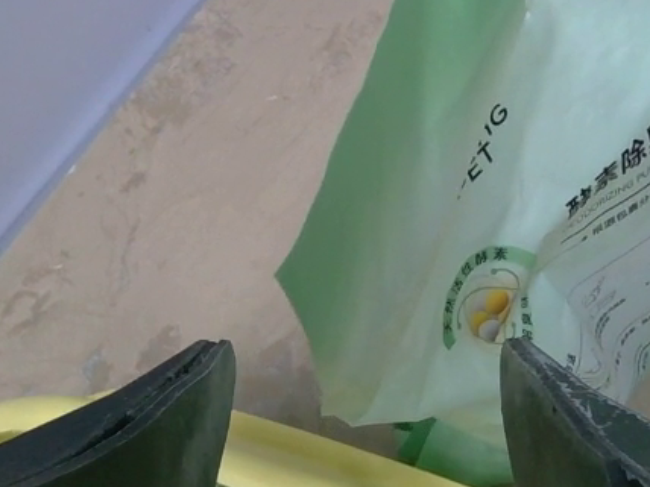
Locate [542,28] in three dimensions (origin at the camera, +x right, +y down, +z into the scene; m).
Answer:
(0.069, -0.068, 0.199)

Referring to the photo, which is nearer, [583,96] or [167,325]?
[583,96]

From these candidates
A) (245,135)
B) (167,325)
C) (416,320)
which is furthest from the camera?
(245,135)

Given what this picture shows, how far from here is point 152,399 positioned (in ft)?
0.35

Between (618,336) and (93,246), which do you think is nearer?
(618,336)

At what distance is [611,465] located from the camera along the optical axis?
0.241ft

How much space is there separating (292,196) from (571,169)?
1.033 feet

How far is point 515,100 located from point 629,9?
1.98 inches

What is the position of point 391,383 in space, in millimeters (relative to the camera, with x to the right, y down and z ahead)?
(19, 40, 188)

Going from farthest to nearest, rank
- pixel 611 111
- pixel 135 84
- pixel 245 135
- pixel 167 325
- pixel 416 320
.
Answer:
pixel 135 84 > pixel 245 135 > pixel 167 325 > pixel 611 111 > pixel 416 320

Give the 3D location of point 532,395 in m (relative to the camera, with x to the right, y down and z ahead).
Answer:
(0.037, 0.027, 0.112)

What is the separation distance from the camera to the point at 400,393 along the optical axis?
0.634 ft

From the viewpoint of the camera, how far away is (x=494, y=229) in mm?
209

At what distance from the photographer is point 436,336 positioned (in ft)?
0.67

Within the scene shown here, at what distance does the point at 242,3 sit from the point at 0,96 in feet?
0.78

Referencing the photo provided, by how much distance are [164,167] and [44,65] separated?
13.8 centimetres

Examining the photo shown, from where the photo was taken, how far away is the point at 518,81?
0.20 m

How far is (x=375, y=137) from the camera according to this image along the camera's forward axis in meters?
0.14

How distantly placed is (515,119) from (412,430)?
195 millimetres

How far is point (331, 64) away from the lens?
575 millimetres

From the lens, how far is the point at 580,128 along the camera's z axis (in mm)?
208

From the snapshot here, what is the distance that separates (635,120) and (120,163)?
46.0cm

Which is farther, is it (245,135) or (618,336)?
(245,135)
